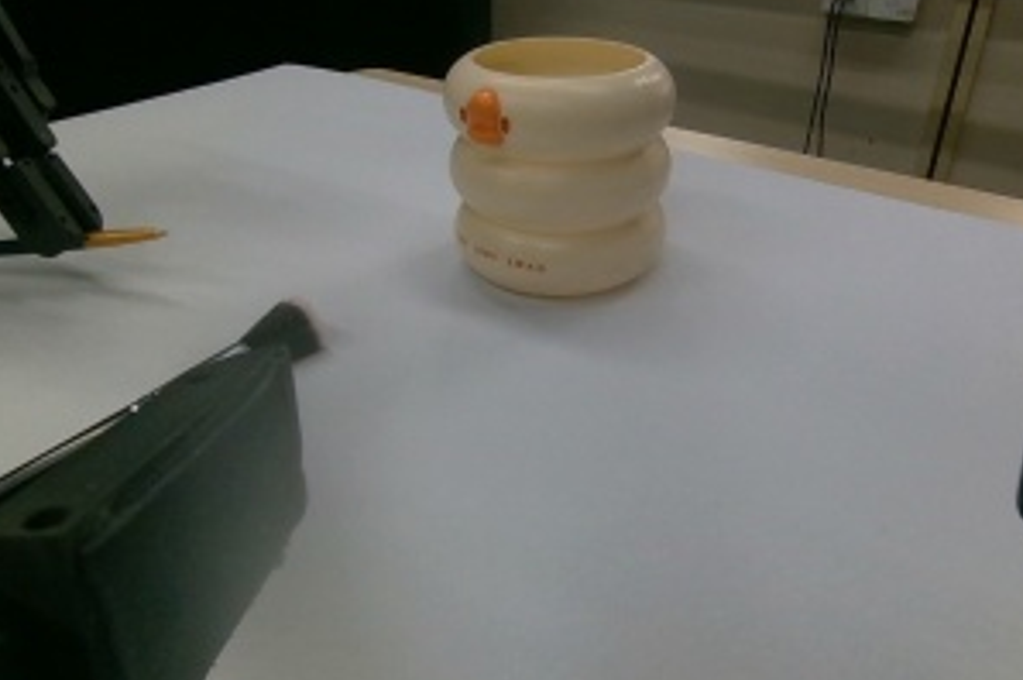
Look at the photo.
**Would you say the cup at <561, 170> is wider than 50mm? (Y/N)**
Y.

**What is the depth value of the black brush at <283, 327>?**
Roughly 297mm.

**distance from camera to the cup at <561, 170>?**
Roughly 309mm.

